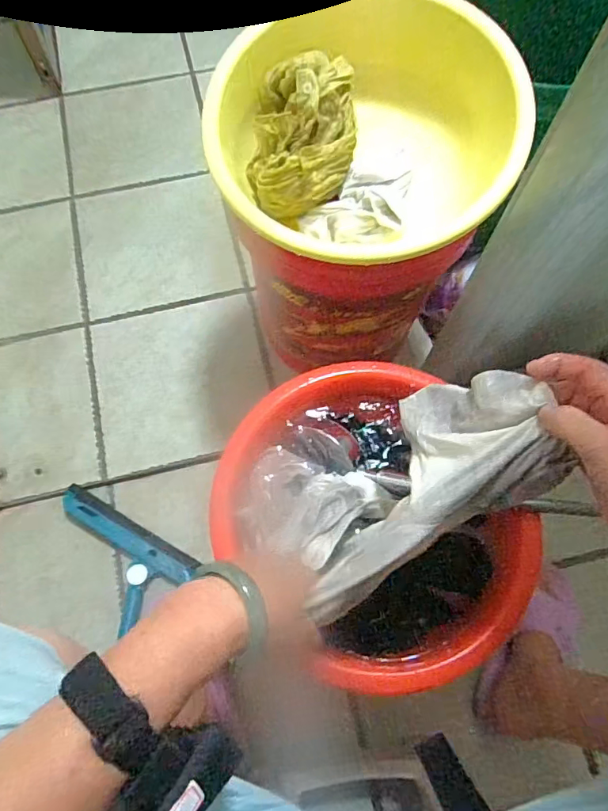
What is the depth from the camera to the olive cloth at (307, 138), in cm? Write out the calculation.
Edges: (319, 51), (288, 227)
True size parallel to the image plane ≈ 20.6 cm
Apparent size = √((319 - 288)² + (227 - 51)²) = 179 px
Focal length ≈ 490 px
Depth = focal length × true size / apparent size = 490 × 20.6 / 179 = 56.4 cm
